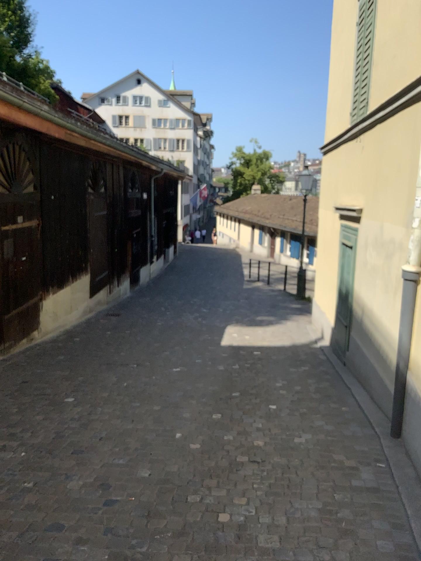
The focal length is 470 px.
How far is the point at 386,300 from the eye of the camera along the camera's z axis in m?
4.32

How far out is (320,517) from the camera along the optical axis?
2.69m

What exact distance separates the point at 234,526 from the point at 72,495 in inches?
40.9

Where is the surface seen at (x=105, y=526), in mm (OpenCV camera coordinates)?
(-584, 1361, 2600)

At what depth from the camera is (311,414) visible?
14.7ft

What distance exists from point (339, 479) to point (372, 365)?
5.72 ft

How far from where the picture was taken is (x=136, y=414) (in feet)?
14.7

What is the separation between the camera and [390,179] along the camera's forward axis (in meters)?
4.47

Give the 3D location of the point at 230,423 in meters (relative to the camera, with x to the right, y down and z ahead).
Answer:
(0.17, 1.30, 4.26)

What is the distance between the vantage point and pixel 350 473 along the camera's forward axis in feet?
10.6

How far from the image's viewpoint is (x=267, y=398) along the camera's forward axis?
495 cm

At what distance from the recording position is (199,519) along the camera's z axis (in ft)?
8.81

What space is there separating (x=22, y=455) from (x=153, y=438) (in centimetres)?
101

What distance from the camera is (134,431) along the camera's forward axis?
4039 mm

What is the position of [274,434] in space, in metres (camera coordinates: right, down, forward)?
(0.53, 1.31, 3.98)
